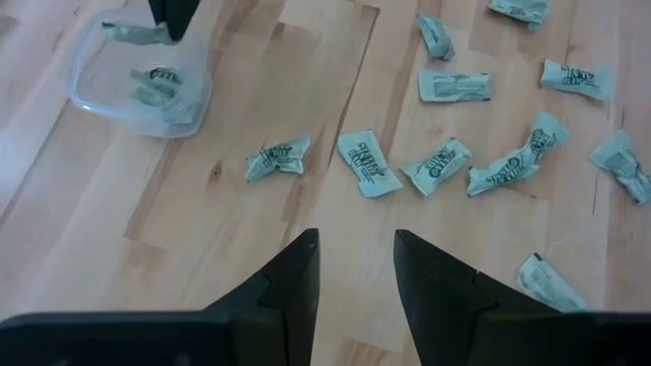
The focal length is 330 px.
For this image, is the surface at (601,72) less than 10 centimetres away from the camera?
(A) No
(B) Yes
A
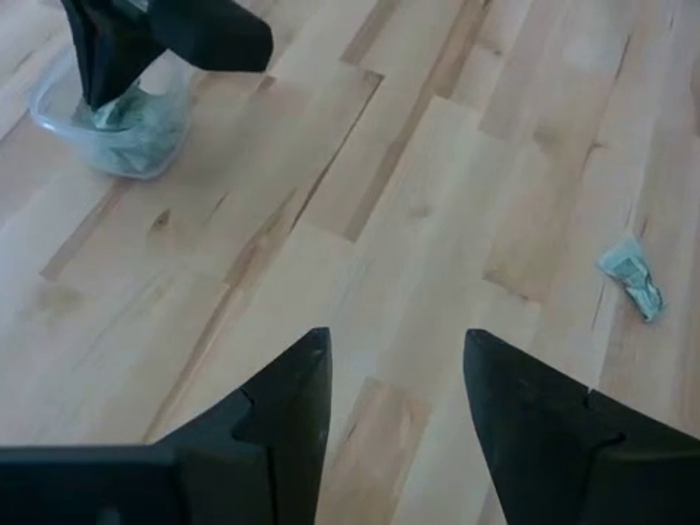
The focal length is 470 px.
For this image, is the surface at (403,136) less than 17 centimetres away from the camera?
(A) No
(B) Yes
A
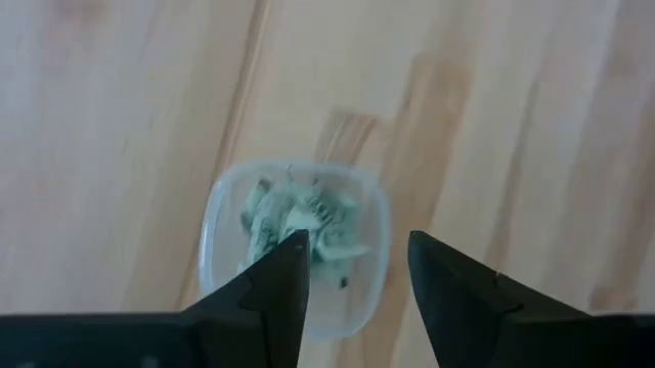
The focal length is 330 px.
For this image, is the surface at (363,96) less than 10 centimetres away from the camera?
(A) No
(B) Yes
A
